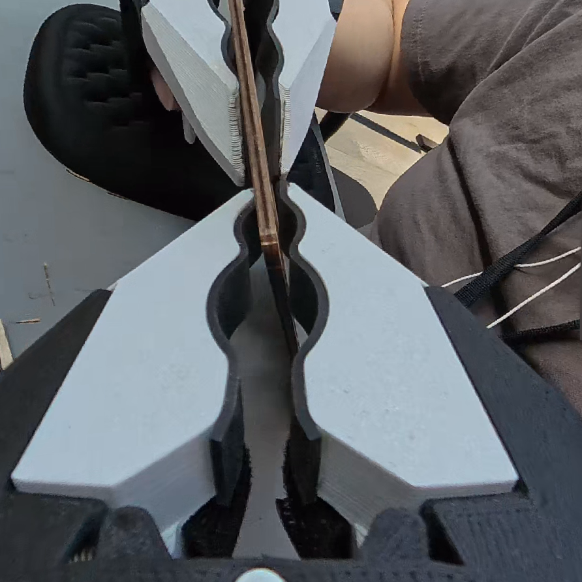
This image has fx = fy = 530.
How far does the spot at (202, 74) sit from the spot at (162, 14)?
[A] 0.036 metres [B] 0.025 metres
[B]

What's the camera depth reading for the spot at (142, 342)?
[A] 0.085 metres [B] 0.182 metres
[A]

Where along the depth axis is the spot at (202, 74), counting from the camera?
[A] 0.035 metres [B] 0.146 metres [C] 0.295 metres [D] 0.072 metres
[B]

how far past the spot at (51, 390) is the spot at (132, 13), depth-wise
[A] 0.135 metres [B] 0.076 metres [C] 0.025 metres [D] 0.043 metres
[A]

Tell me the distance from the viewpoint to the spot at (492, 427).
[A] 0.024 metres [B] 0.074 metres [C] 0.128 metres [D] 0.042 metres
[B]

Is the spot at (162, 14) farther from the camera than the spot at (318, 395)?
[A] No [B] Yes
[B]

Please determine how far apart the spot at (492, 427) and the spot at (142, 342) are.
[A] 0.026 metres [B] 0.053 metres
[B]

